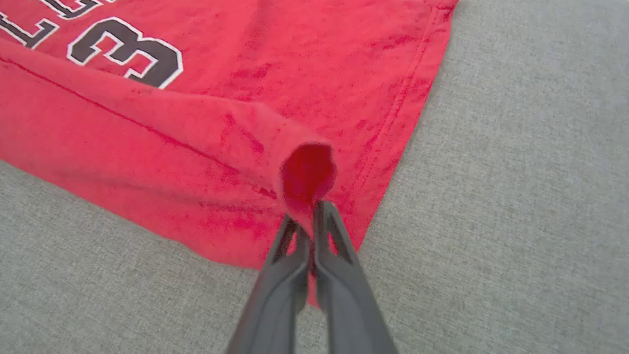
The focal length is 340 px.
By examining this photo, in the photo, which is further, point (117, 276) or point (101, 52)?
point (101, 52)

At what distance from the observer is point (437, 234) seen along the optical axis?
171 millimetres

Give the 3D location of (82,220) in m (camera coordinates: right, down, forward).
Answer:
(-0.122, 0.023, 0.176)

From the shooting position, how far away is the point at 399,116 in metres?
0.197

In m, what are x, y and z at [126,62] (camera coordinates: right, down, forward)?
(-0.121, -0.073, 0.213)

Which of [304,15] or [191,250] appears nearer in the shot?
[191,250]

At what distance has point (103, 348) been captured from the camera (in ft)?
0.514

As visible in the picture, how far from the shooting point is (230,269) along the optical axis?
0.541 feet

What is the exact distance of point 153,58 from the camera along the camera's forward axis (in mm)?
215

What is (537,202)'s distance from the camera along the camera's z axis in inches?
7.05

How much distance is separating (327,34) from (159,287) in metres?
0.184

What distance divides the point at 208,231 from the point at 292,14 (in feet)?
0.536

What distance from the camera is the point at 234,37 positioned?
224 mm

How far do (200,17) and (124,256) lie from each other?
0.545ft

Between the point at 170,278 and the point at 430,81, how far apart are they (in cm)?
18.4

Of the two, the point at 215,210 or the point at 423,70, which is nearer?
the point at 215,210

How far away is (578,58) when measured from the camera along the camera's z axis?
0.232 m

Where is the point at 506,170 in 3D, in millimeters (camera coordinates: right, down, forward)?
(106, -4, 187)

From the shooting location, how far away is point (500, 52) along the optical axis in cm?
23.1

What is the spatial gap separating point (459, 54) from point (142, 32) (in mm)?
217
